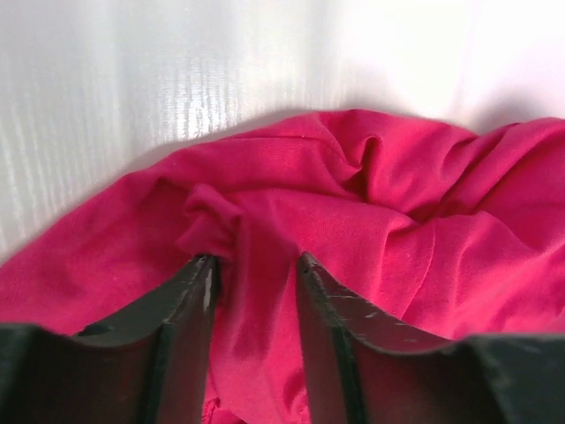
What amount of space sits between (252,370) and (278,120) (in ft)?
0.344

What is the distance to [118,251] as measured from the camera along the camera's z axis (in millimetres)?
134

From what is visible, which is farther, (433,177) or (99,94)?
(433,177)

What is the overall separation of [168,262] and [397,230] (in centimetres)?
10.6

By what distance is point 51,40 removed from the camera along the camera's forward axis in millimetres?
108

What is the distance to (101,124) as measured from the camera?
4.84 inches

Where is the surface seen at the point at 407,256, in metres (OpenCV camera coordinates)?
(0.058, 0.021, 0.182)

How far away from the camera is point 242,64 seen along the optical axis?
0.465 feet

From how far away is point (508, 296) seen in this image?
0.253 meters

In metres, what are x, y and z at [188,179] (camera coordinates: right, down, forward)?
(-0.035, -0.012, 0.138)

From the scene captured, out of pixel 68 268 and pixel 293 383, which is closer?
pixel 68 268

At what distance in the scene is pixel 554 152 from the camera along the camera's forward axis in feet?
0.694

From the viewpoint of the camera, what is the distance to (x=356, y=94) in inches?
6.88

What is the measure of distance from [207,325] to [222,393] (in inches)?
2.50

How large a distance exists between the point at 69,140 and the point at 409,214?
152mm

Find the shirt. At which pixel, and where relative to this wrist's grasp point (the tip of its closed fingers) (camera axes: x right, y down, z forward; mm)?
(420,203), offset (79, -23, 45)

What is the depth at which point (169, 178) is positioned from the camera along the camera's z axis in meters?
0.135

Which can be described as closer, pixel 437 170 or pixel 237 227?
pixel 237 227
